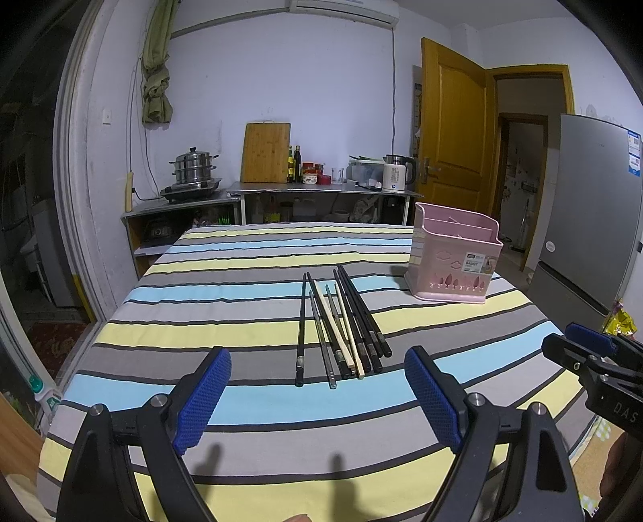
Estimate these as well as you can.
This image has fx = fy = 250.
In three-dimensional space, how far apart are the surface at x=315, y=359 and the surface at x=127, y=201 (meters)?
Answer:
Somewhere around 1.449 m.
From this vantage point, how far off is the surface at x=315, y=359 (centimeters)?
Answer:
25.7 cm, roughly.
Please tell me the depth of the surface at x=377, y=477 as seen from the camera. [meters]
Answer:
Roughly 0.141 m from the viewpoint.
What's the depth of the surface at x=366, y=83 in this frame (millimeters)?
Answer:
1386 mm or so.
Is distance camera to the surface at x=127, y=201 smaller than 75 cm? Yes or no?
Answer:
no
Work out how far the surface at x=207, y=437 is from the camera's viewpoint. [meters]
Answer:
The surface at x=207, y=437 sits about 0.162 m away.
